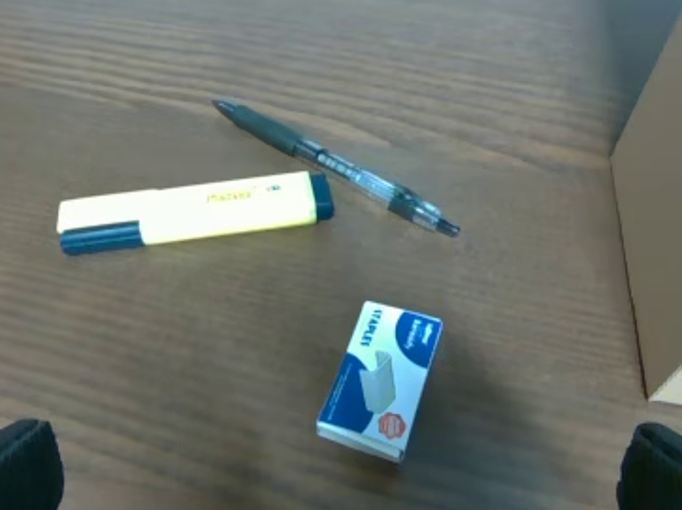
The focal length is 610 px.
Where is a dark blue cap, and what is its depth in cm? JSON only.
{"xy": [108, 238], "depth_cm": 25.6}
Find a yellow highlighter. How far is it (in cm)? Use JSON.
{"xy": [149, 217], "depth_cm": 25.9}
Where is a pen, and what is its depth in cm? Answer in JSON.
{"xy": [409, 207], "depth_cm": 27.7}
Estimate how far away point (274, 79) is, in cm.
34.2
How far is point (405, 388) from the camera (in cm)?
21.0
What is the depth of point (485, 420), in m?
0.222
